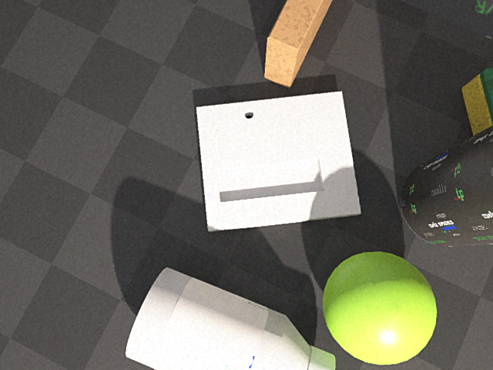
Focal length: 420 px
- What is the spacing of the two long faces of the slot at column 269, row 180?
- 0.020 metres
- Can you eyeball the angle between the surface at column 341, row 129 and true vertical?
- 90 deg
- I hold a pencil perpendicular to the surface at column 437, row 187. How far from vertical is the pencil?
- 90 deg
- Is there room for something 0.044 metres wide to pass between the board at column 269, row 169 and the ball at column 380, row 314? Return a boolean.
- false
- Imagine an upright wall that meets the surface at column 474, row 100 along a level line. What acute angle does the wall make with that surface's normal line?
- 90 deg
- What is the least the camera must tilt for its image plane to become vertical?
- 80 deg
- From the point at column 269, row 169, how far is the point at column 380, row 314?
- 0.106 metres
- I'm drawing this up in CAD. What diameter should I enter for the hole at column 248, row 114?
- 0.006 metres
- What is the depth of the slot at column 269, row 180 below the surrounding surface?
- 0.005 metres
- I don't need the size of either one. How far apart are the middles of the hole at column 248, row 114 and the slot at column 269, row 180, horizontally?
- 0.043 metres
